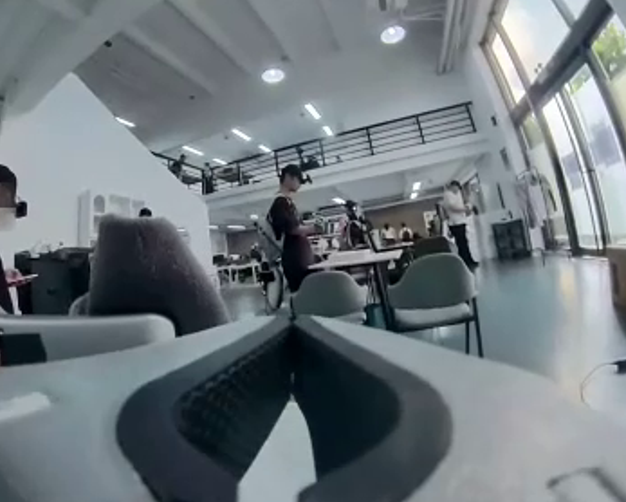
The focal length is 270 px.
Input: I want to know how far point (266, 60) is from the camera. (Unit: feet) Leave out the unit.
Output: 15.7
Input: Depth estimate for point (307, 396), please. (Unit: feet) Leave out the unit.
Output: 0.4
Input: How far away from the viewer does point (424, 300) sit? (Unit: feet) Leave out the unit.
Output: 4.4
Input: What's the camera depth reading for point (484, 228)? (Unit: feet) Leave out the unit.
Output: 15.4
Input: How distant is point (298, 98) from point (307, 396)? (Unit: feet) Leave out the unit.
Output: 21.0
